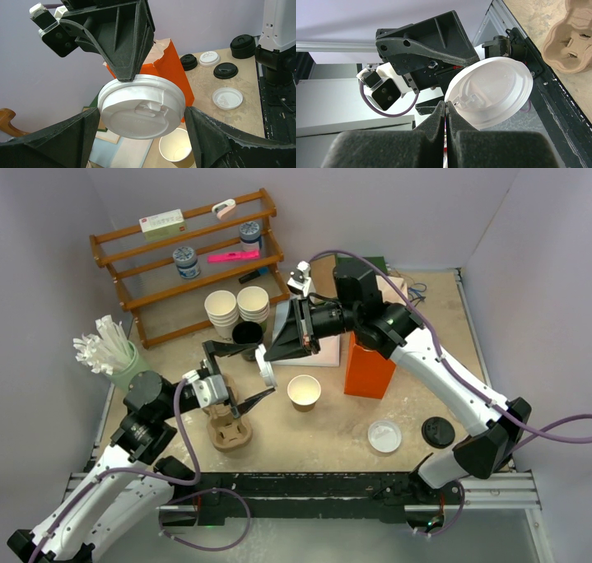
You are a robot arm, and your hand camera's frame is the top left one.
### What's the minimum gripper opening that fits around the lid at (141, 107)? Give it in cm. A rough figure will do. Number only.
8

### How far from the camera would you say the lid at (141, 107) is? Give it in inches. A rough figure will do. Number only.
5

